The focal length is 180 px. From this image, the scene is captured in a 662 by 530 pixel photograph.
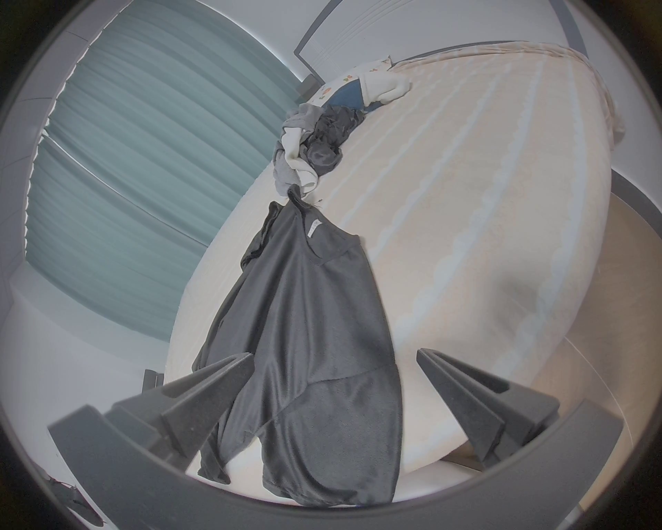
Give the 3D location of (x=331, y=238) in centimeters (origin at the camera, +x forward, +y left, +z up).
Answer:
(23.7, -0.2, 3.6)

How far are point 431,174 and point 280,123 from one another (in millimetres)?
1656

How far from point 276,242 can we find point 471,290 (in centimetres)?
30.8

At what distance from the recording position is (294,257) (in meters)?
0.277

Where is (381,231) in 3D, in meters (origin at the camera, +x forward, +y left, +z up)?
(0.194, -0.057, 0.039)

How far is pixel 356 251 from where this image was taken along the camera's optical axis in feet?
0.639

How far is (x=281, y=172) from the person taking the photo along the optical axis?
0.377 meters

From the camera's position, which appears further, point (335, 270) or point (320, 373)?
point (335, 270)

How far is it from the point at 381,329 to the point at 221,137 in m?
1.729

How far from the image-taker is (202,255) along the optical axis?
1546 mm

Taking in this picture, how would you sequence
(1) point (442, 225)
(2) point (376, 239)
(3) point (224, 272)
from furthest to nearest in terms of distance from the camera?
1. (3) point (224, 272)
2. (2) point (376, 239)
3. (1) point (442, 225)

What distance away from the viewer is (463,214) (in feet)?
0.448

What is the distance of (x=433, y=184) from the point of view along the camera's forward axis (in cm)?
17.3

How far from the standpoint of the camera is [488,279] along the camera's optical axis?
105mm

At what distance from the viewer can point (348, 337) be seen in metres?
0.156

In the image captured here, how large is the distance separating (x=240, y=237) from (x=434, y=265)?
62.6 cm

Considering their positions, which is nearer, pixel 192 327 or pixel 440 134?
pixel 440 134

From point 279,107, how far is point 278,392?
1.855 metres

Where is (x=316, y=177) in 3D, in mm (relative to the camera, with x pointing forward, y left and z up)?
(362, 29, 190)

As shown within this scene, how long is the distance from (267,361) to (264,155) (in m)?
1.647

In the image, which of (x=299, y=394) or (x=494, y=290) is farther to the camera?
(x=299, y=394)

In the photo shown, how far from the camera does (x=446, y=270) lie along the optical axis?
0.130m

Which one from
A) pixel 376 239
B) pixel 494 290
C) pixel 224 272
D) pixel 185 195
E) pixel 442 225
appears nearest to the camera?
pixel 494 290
